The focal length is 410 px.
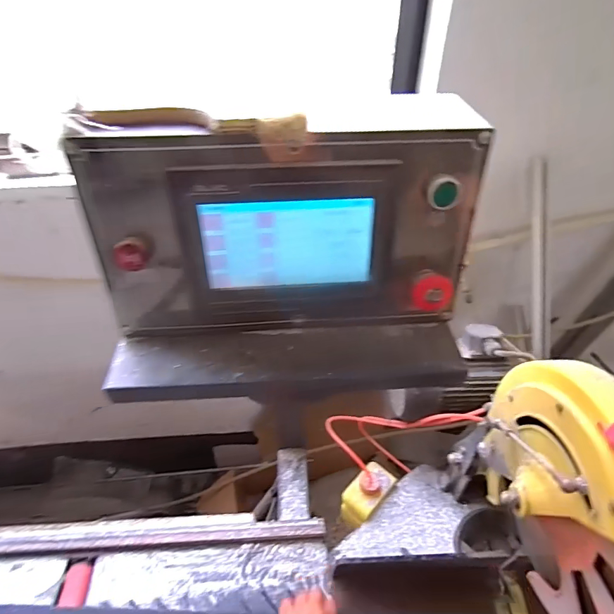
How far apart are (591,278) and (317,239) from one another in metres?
0.918

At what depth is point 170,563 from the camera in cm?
71.4

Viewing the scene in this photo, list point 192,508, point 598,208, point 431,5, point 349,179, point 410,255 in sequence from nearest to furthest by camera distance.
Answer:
point 349,179, point 410,255, point 431,5, point 598,208, point 192,508

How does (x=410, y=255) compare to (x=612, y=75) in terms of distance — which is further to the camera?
(x=612, y=75)

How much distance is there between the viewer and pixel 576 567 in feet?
1.568

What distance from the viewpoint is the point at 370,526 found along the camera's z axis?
2.486ft

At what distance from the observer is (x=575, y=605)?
48.9cm

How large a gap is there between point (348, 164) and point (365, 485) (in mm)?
627

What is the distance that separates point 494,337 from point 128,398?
2.015 ft

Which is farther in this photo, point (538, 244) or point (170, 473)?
point (170, 473)

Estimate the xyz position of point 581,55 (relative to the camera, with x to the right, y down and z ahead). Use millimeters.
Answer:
(579, -530, 871)

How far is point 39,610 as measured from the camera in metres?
0.670

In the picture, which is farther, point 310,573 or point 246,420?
point 246,420

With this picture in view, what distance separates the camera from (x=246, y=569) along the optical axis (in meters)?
0.713

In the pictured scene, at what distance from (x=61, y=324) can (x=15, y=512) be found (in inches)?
33.50

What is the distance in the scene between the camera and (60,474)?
145.0 cm

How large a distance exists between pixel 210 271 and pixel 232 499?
3.547ft

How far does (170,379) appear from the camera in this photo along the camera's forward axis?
1.355ft

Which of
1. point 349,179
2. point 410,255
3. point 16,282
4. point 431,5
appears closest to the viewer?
point 349,179

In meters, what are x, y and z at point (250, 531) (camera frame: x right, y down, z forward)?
(-0.103, 0.406, 0.748)

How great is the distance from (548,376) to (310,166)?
0.379 meters

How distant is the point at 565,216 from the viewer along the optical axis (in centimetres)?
98.8

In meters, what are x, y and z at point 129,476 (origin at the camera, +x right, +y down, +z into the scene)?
(-0.643, 0.613, 1.496)
